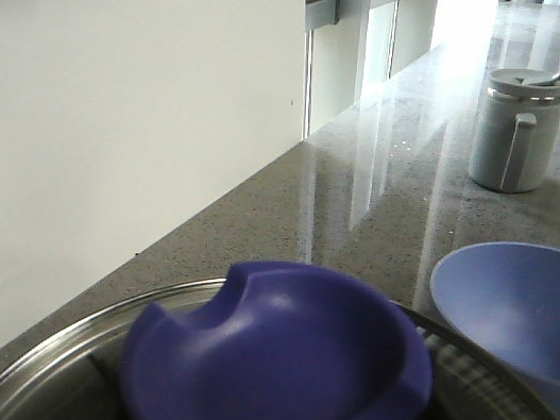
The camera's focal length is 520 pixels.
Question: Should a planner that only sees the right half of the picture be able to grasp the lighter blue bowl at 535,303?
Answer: Yes.

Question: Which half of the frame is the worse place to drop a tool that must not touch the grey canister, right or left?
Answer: Right.

